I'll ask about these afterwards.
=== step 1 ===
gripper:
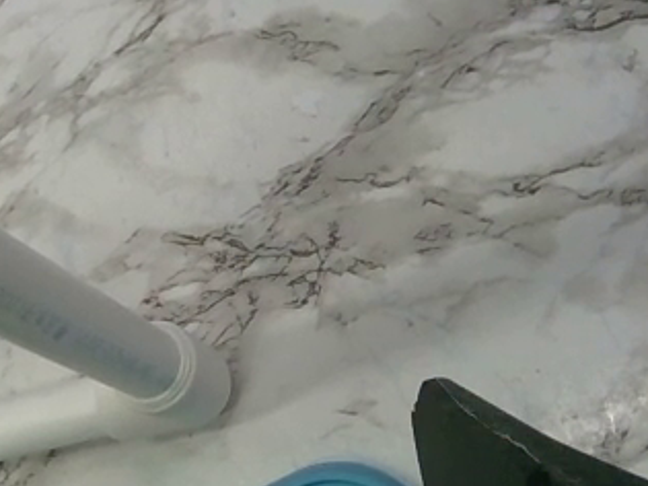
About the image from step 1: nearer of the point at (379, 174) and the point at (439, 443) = point at (439, 443)
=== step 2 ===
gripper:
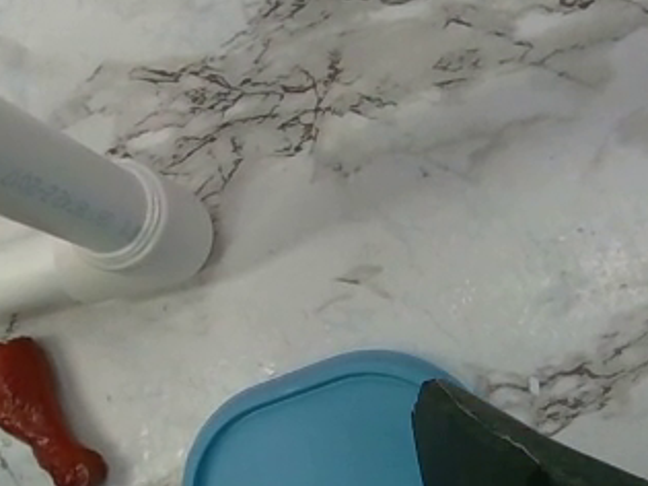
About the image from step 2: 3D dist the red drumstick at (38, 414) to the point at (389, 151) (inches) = 5.7
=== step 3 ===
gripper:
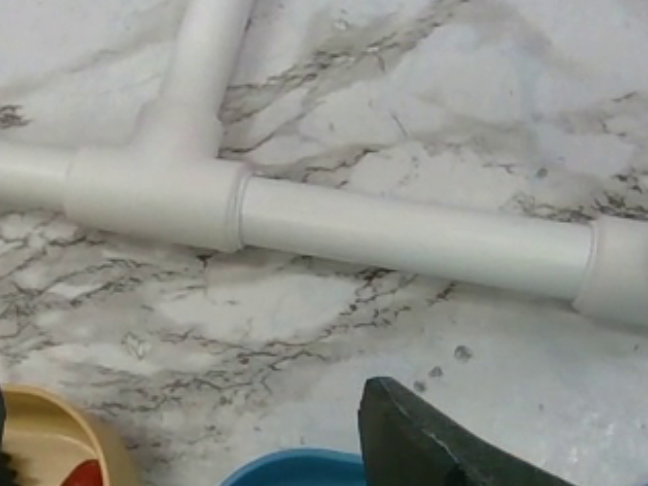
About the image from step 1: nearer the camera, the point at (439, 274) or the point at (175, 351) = point at (175, 351)
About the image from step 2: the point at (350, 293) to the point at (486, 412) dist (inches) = 5.3
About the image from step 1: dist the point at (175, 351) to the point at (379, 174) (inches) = 4.6
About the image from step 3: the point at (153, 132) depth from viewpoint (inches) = 11.8
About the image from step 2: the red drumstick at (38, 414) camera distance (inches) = 10.3
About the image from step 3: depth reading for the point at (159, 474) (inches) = 11.3
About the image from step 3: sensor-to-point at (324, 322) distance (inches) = 11.8
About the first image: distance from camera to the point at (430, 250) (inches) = 12.5
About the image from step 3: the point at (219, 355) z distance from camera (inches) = 11.8
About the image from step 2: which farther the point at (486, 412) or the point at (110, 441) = point at (110, 441)
